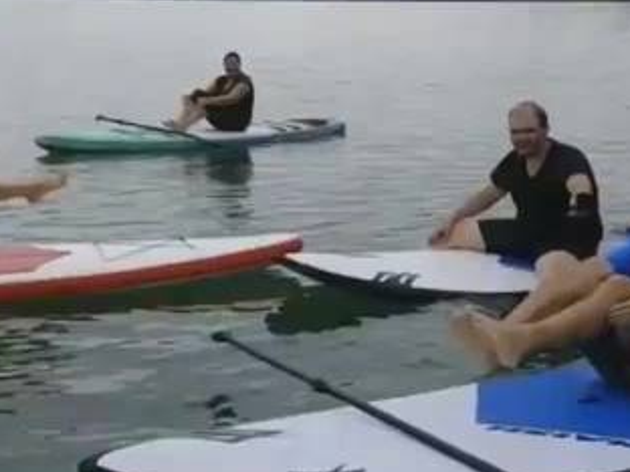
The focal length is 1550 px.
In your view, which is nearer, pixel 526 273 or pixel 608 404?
pixel 608 404

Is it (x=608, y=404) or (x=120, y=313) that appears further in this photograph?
(x=120, y=313)

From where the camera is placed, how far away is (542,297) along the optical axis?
771 centimetres

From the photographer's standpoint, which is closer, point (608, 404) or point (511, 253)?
point (608, 404)

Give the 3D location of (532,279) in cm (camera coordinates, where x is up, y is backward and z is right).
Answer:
(-30, -1090, 152)

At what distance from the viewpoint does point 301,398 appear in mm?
9382

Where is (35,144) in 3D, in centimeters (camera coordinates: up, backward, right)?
(147, -2468, -449)

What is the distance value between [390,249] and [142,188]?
4872mm

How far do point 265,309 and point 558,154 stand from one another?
246 cm

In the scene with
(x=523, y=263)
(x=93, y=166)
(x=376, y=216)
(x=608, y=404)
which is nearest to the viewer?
(x=608, y=404)

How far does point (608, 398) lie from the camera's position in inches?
306

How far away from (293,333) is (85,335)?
147 cm

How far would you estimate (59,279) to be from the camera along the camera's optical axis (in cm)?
1121

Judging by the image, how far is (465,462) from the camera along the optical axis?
671cm

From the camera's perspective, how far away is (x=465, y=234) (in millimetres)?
11867

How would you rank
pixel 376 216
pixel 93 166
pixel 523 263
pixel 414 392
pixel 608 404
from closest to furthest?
pixel 608 404
pixel 414 392
pixel 523 263
pixel 376 216
pixel 93 166

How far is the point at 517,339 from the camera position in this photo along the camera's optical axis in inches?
291

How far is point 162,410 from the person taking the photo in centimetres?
913

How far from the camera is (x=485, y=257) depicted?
455 inches

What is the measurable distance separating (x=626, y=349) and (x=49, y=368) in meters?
3.95

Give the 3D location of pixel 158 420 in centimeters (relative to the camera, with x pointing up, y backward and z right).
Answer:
(-107, -895, -91)

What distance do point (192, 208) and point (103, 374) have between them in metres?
7.83

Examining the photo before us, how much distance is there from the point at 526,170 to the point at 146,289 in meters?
3.04
